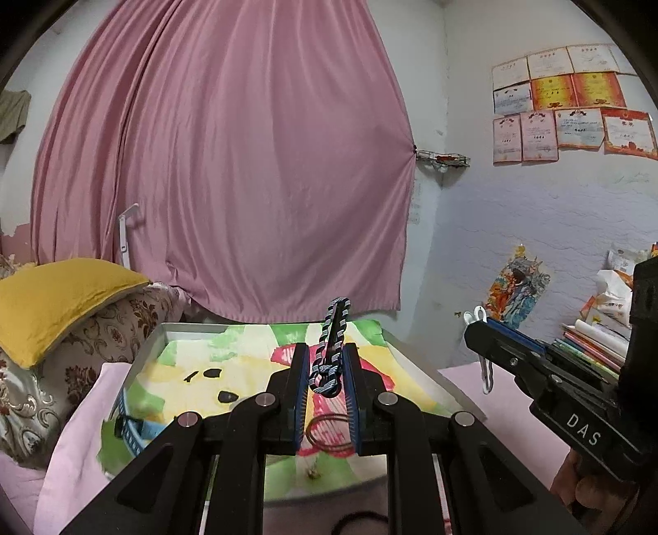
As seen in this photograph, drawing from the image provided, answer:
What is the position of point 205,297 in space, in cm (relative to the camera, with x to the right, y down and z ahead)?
(-62.7, 5.9, 123.2)

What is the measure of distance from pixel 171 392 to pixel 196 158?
1.17 m

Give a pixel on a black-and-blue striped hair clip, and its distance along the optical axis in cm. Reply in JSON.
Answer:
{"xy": [331, 350], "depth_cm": 12.2}

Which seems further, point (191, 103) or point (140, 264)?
point (140, 264)

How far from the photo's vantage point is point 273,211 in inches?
45.74

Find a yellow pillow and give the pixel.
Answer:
[54, 296]

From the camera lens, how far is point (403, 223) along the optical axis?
1363 mm

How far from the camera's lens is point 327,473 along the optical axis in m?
0.17

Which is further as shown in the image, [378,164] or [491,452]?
[378,164]

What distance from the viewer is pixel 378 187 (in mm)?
1252

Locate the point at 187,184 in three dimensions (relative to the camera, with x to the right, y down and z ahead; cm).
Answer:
(-66.6, -49.6, 102.9)

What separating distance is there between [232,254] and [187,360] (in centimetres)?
100.2

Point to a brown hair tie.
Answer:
[329, 430]

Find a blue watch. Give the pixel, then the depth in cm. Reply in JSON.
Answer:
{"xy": [134, 430], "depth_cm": 11.5}

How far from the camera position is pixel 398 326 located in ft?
5.24

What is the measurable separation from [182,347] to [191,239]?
101.1 centimetres

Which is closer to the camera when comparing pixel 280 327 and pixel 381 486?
pixel 381 486

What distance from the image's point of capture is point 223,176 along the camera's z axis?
106.6 centimetres

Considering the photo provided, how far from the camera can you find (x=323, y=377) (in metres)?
0.11

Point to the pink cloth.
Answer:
(74, 453)

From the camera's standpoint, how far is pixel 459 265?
124.8 centimetres

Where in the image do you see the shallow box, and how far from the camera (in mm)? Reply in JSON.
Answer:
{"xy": [144, 354], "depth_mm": 232}

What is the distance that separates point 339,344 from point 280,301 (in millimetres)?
1242
